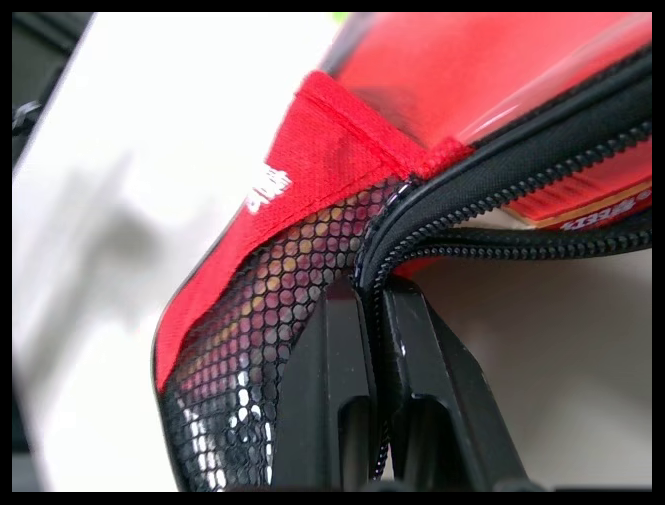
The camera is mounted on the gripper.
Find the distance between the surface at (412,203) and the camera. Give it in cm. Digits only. 7.7
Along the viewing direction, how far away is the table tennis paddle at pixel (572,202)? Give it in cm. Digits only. 8.0
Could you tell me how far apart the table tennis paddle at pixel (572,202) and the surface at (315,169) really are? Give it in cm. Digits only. 5.9
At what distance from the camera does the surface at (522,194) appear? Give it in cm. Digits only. 6.8
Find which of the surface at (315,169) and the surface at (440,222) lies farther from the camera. surface at (315,169)
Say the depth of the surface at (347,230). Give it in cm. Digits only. 9.8
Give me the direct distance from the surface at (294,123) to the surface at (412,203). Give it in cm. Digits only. 4.7
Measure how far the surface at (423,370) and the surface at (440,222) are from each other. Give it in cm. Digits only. 2.7
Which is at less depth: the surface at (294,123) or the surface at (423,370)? surface at (423,370)
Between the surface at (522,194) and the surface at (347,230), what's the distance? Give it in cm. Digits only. 4.2
